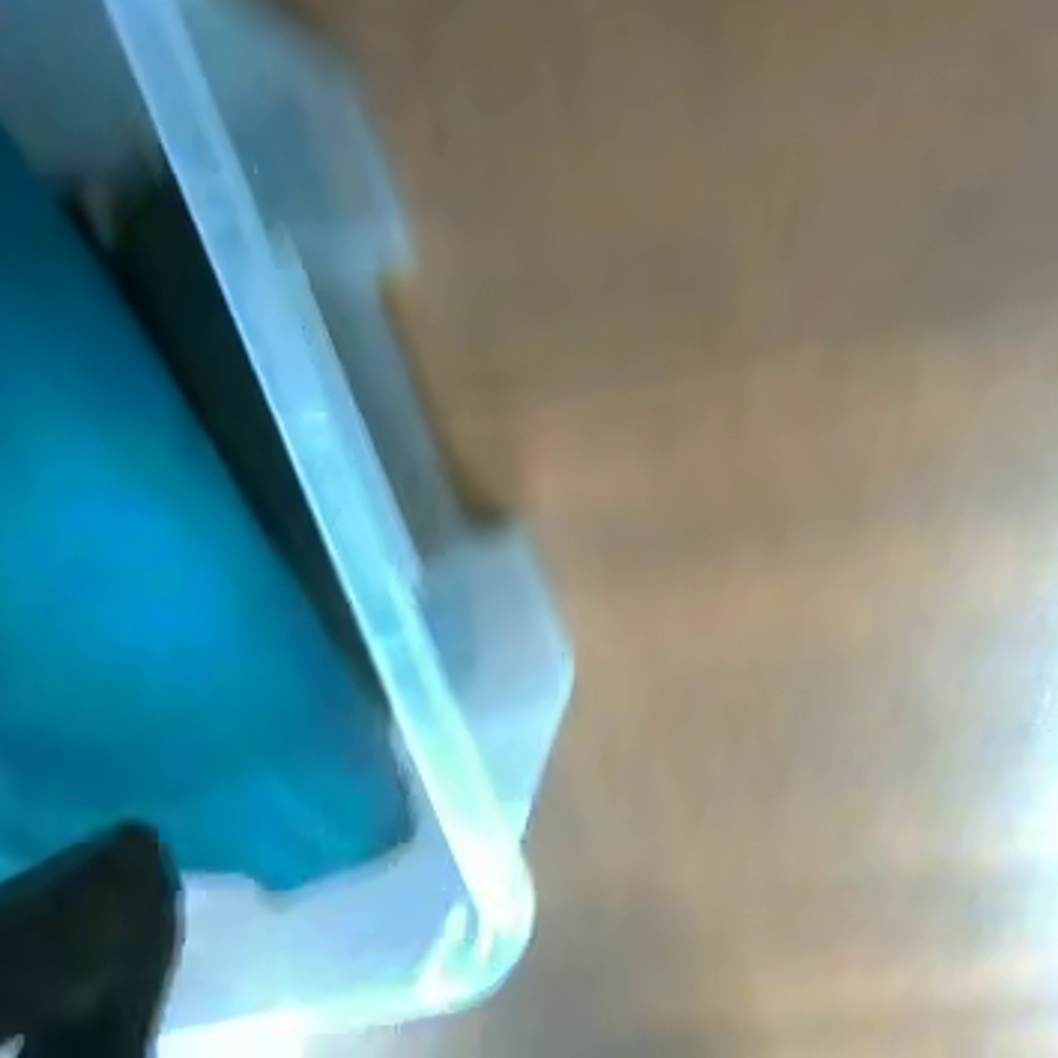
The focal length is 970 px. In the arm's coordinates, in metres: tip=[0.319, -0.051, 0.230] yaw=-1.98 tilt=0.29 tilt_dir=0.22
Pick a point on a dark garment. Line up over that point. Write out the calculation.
Dark garment: pixel (10, 581)
Spot straight below the gripper: (755, 483)
Error right in the image ≈ -0.182 m
Error up in the image ≈ -0.012 m
Image right, in the arm's axes = (cos(yaw), sin(yaw)) = (cos(-1.98), sin(-1.98)) = (-0.398, -0.917)
Image up, in the arm's axes = (-sin(yaw), cos(yaw)) = (0.917, -0.398)
Move = error right · image right + error up · image up = -0.182 · (-0.398, -0.917) + (-0.012) · (0.917, -0.398) = (0.061, 0.172) m
Goal = tip + move = (0.319, -0.051) + (0.061, 0.172) = (0.380, 0.121) m
Distance to move = √(0.061² + 0.172²) = 0.182 m
Lined up before moving (within 0.02 m)? 0.182 ≥ 0.02, so no
